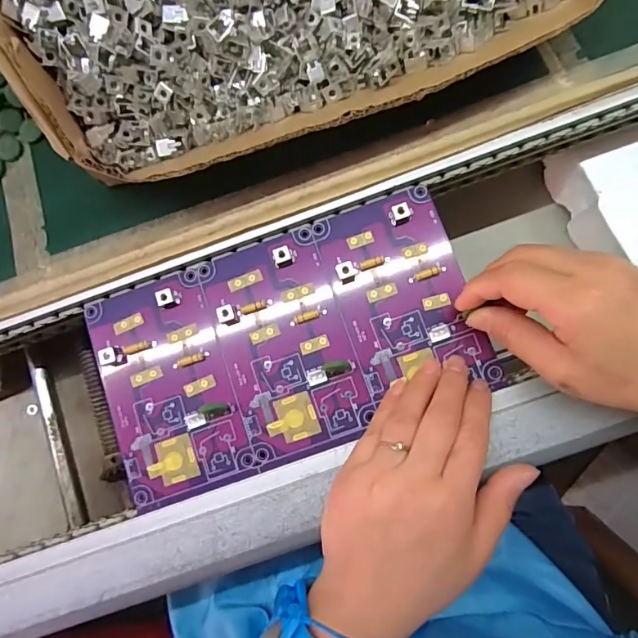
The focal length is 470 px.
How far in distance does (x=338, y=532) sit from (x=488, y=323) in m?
0.15

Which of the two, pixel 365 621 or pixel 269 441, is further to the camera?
pixel 269 441

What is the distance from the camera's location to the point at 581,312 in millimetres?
229

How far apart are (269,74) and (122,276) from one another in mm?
166

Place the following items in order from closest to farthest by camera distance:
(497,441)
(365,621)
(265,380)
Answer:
(365,621) → (497,441) → (265,380)

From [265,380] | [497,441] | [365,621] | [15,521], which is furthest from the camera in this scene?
[15,521]

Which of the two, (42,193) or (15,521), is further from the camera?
(15,521)

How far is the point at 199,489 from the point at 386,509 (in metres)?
0.13

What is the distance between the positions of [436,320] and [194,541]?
8.10 inches

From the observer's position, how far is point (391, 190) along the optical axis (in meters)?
0.32

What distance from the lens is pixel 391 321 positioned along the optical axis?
310mm

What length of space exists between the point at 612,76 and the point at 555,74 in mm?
37

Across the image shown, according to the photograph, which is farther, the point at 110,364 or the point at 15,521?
the point at 15,521

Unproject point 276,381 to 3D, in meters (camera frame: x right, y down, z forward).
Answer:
(-0.028, 0.041, 0.310)

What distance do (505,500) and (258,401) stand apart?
15.9 cm

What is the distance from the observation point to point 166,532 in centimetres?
29.3

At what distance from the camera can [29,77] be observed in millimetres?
256

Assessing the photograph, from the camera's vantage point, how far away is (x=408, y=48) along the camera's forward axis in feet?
0.93

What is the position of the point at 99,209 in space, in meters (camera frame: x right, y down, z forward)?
(-0.157, -0.078, 0.336)

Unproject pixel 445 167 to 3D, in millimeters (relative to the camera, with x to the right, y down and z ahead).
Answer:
(86, -103, 320)

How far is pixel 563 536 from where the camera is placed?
456 millimetres

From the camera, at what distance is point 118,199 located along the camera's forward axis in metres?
0.33

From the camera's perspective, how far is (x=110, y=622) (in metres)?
1.05
